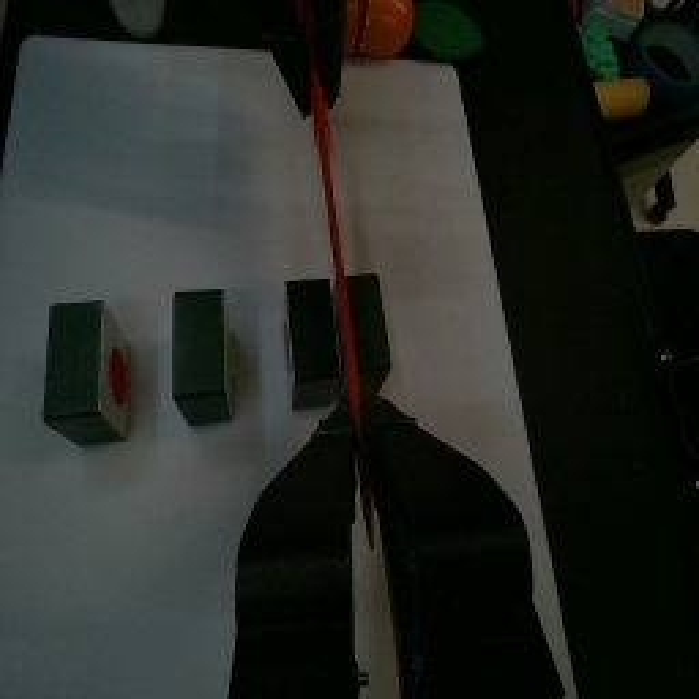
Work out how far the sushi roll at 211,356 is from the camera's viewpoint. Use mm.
It's about 164 millimeters away.
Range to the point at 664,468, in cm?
It's roughly 21.8 centimeters from the lens.
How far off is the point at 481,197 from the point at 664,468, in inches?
Somewhere around 5.8 inches.
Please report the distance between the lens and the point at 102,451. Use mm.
About 181 millimeters from the camera.
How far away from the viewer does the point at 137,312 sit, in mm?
203 millimeters or so.
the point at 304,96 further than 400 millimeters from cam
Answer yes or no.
no
